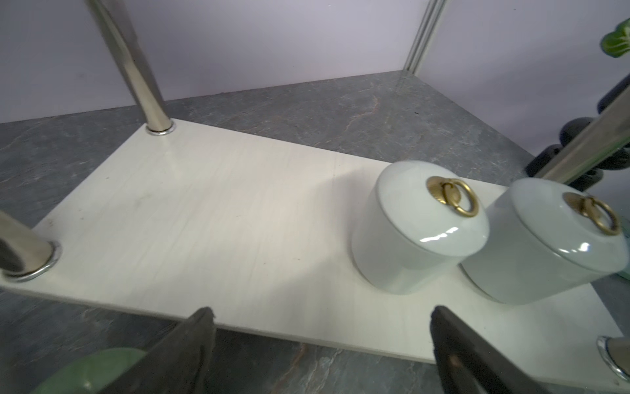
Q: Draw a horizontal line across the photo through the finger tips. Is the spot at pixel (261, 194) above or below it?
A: The spot at pixel (261, 194) appears above the finger tips in the photo.
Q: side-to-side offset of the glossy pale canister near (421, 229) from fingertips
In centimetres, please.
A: About 5.9 centimetres to the right, I think.
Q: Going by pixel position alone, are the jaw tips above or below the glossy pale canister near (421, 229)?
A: In the frame, the jaw tips are below the glossy pale canister near (421, 229).
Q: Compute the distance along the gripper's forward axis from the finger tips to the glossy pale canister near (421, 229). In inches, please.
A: Roughly 1.7 inches.
